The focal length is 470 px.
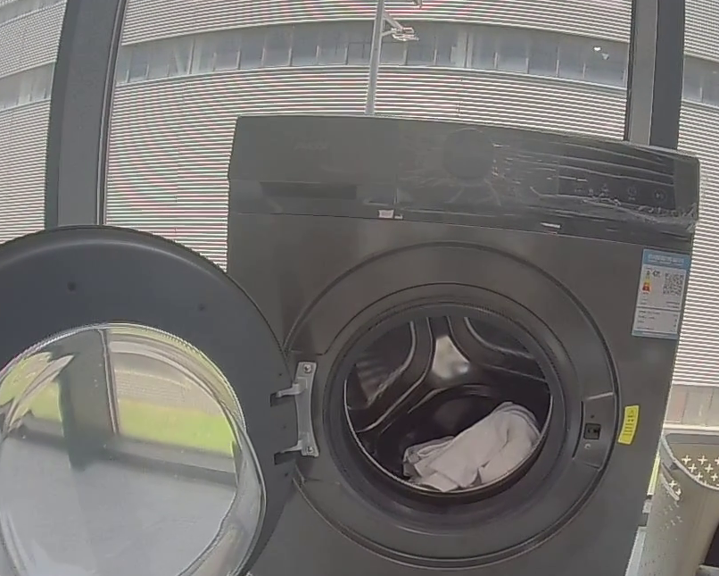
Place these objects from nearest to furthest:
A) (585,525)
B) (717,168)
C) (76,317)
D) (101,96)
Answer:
(76,317) → (585,525) → (717,168) → (101,96)

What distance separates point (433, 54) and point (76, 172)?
1.025 m

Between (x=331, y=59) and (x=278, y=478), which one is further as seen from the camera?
(x=331, y=59)

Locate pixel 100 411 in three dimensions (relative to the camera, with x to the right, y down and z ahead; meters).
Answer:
(-0.250, 0.108, 0.419)

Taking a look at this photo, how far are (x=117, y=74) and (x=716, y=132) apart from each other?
64.36 inches

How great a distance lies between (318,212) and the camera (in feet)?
1.924

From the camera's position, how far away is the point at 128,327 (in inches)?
17.16

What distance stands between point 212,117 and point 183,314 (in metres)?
0.922

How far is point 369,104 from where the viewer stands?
110.4 cm

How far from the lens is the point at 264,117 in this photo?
59.3cm

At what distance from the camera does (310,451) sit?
63.0cm

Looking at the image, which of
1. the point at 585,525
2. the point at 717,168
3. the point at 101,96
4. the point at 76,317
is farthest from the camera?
the point at 101,96

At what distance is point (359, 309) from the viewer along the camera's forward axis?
1.959ft

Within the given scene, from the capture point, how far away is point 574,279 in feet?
1.758

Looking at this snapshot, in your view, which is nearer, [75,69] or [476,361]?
[476,361]

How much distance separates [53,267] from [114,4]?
4.189 feet

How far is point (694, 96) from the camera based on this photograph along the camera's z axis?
913 mm

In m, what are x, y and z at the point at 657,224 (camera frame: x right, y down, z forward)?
(0.362, -0.088, 0.501)

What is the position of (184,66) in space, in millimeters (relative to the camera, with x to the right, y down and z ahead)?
(-500, -610, 1248)

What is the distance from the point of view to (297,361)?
62.2 cm

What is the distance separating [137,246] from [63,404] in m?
0.158

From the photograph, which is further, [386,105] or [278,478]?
[386,105]

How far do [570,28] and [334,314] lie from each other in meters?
0.929
